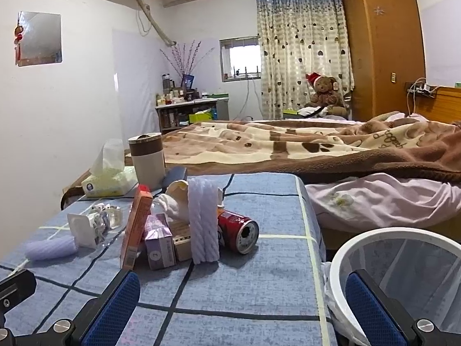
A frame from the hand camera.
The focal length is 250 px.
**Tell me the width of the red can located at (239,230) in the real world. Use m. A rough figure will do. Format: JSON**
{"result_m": 0.06}

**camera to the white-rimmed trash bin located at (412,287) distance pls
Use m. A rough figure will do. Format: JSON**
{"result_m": 0.33}

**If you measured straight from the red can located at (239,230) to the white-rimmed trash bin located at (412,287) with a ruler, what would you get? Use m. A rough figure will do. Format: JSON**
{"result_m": 0.30}

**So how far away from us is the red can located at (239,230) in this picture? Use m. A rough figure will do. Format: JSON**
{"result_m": 0.32}

